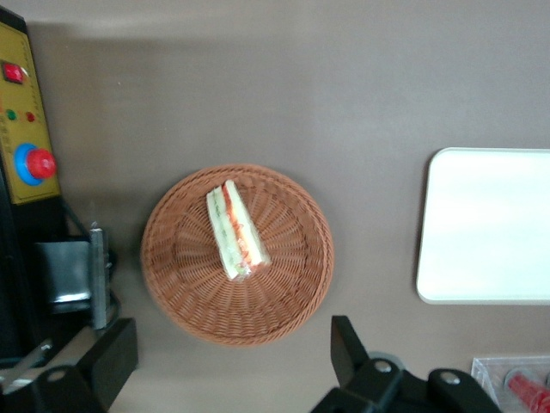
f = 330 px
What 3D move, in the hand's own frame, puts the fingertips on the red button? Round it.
32 cm to the left; 7 cm up; 30 cm forward
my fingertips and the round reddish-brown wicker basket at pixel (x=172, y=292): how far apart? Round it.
About 42 cm
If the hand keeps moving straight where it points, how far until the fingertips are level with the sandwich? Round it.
About 29 cm
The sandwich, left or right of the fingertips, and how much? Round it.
5 cm to the left
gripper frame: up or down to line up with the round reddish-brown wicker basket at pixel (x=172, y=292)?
Down
